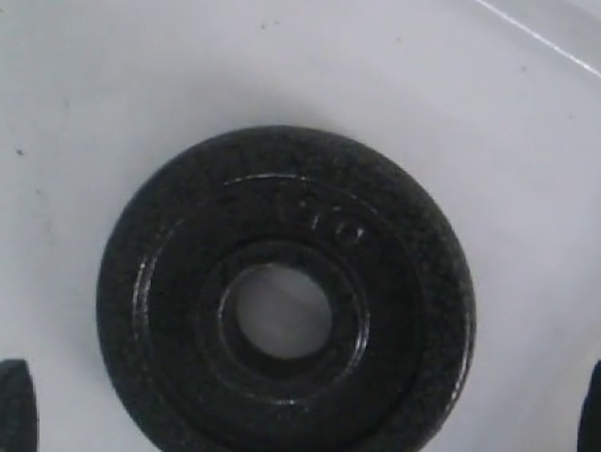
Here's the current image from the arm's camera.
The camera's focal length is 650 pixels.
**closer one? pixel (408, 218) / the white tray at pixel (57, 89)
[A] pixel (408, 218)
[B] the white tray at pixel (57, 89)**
[A]

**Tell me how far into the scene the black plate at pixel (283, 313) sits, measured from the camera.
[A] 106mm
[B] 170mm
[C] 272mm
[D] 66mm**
[B]

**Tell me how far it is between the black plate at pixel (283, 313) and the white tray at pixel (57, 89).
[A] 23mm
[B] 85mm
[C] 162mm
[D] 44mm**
[B]

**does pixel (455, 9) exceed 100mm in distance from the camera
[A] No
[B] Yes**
[B]

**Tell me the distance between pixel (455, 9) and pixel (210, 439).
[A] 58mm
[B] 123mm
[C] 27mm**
[B]

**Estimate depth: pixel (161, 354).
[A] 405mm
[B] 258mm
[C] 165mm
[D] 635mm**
[C]

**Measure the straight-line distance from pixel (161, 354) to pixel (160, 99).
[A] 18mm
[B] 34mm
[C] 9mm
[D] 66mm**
[D]

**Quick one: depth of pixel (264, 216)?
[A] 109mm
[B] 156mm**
[B]

